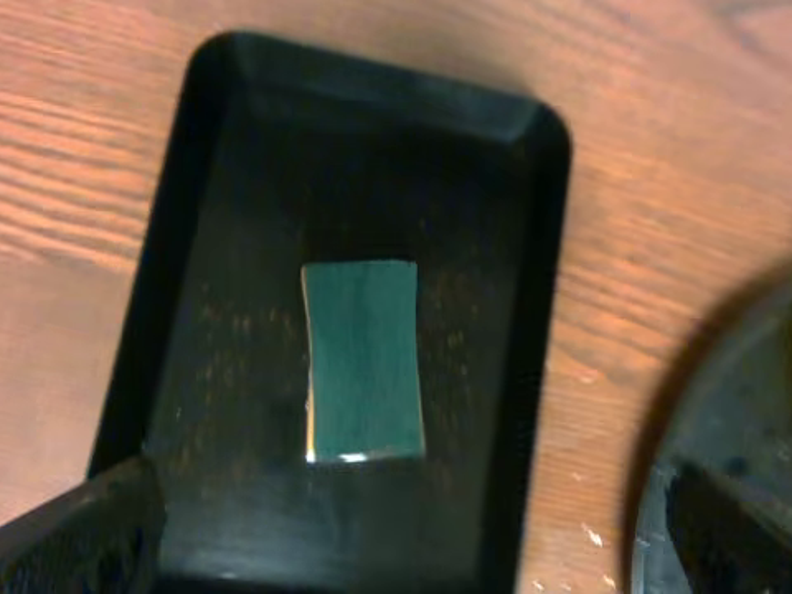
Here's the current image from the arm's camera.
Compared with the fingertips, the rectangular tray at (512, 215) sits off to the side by 5.3 cm to the right.
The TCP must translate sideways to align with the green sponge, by 2.4 cm to the left.
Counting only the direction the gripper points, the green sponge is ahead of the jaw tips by 13.7 cm.
